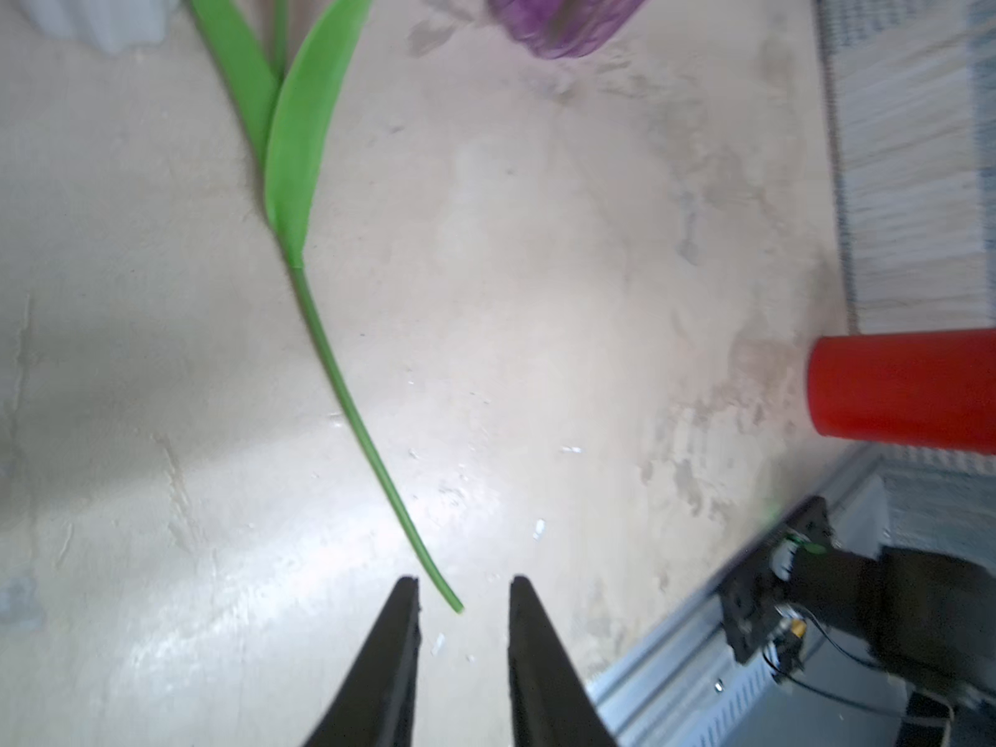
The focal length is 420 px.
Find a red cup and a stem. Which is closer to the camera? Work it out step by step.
Red cup: pixel (942, 390), depth ~ 36.7 cm
Stem: pixel (295, 271), depth ~ 17.7 cm
Depths: 17.7 < 36.7
Answer: stem
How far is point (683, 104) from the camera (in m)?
0.339
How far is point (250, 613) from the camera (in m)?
0.169
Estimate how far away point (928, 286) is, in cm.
49.7
